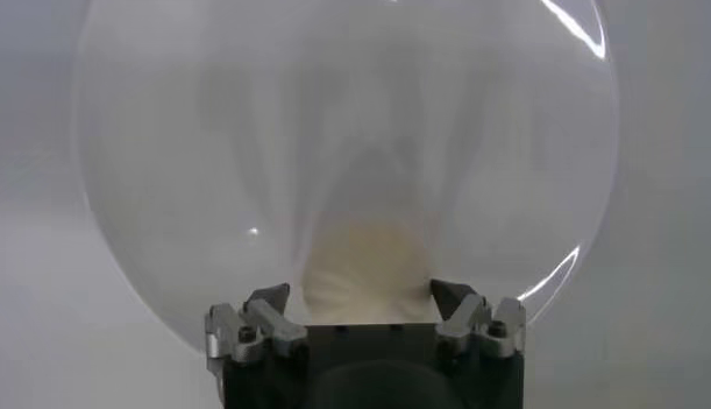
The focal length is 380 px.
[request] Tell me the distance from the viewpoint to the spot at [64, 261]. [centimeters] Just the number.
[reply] 22
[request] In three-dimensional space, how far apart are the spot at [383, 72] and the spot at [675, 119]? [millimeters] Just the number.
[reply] 216
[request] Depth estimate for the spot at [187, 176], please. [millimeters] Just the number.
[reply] 223
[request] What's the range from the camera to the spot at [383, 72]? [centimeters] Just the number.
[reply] 24
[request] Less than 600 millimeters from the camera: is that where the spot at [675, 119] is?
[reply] Yes.
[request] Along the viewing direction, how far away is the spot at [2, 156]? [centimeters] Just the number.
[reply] 21
